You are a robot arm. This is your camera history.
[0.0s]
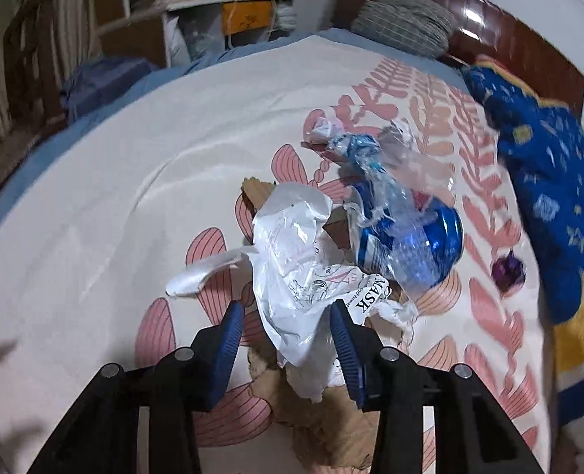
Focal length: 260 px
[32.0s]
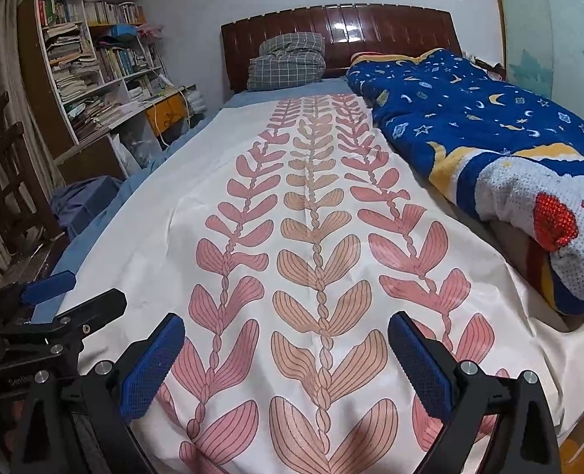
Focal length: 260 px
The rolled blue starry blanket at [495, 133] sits 36.5 cm from the camera.
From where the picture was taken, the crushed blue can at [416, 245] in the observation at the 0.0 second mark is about 15.2 cm away.
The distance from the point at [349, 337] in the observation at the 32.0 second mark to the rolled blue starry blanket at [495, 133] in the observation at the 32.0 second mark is 49.1 cm.
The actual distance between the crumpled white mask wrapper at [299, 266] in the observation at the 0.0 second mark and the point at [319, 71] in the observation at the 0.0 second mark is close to 48.4 cm.
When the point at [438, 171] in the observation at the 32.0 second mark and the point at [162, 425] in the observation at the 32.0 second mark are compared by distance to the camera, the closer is the point at [162, 425] in the observation at the 32.0 second mark.
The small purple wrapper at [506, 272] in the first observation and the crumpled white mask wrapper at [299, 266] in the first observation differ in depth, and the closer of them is the crumpled white mask wrapper.
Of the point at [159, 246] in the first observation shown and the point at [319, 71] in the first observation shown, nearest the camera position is the point at [159, 246] in the first observation shown.
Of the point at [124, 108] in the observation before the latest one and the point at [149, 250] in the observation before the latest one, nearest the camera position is the point at [149, 250] in the observation before the latest one.
